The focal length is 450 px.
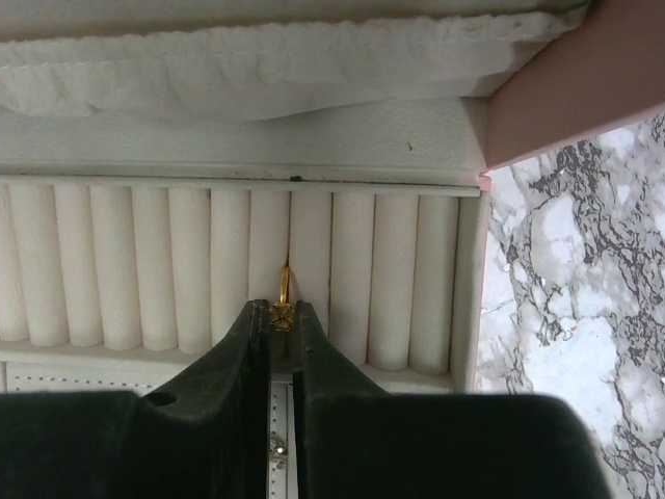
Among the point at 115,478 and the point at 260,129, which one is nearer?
the point at 115,478

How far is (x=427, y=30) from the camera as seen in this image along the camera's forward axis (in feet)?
0.24

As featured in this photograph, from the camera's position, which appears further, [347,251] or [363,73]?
[347,251]

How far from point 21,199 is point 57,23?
0.09m

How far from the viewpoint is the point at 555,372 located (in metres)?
0.22

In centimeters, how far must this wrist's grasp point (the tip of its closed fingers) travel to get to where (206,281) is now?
2.8

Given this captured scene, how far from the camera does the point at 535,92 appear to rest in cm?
9.2

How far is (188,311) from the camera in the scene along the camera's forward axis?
15.0cm

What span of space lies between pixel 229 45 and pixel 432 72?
3.8cm

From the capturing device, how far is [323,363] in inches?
3.53

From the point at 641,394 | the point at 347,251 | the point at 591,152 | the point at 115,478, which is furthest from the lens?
the point at 641,394

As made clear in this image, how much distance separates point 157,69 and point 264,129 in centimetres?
4.3

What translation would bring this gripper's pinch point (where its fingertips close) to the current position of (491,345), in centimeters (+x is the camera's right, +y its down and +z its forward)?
(9.2, 2.6, 7.1)

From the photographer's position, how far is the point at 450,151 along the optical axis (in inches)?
4.85

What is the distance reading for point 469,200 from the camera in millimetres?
132

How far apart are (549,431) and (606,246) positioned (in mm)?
205

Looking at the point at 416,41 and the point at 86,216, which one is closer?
the point at 416,41

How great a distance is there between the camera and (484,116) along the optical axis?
0.396 feet

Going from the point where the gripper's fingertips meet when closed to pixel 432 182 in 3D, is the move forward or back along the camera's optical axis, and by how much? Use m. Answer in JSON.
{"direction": "back", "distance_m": 0.021}

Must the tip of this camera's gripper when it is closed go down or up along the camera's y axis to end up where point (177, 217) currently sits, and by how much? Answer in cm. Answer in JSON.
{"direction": "up", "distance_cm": 3.0}

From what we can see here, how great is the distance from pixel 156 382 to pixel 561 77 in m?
0.14

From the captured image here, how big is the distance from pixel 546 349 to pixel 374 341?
112 mm

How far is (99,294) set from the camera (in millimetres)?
150

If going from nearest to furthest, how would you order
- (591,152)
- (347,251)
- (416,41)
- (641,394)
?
(416,41)
(347,251)
(591,152)
(641,394)

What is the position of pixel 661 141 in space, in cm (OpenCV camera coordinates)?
(13.8, -4.5, 19.8)

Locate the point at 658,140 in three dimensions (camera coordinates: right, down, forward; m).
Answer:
(0.136, -0.046, 0.198)

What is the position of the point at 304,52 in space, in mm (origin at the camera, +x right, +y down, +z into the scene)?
(-5, -34, 79)
